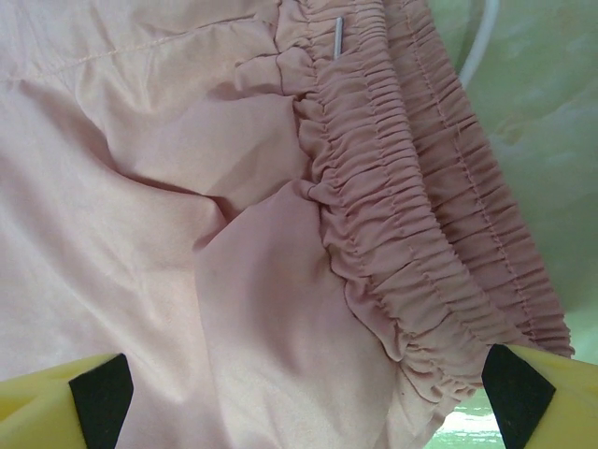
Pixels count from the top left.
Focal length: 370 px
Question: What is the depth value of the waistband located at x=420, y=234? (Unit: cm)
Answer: 11.6 centimeters

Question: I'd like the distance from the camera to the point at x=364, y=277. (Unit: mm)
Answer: 120 millimeters

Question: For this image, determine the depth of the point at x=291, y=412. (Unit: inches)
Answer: 4.8 inches

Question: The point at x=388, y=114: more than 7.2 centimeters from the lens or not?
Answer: Yes

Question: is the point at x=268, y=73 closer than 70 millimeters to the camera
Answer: No

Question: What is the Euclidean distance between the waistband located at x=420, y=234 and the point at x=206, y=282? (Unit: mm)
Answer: 83 millimeters

